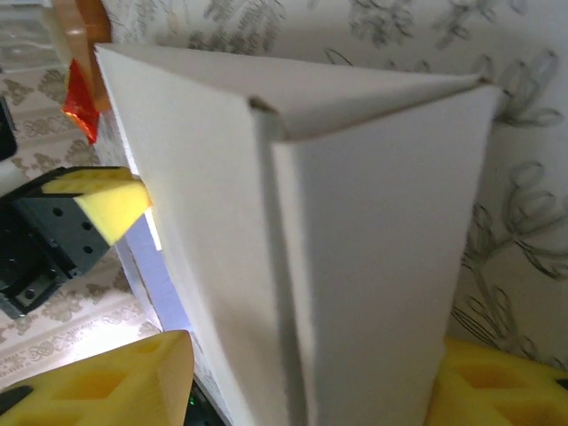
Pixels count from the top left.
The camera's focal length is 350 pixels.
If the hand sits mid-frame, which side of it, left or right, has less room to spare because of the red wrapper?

Left

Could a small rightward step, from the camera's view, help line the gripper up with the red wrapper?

No

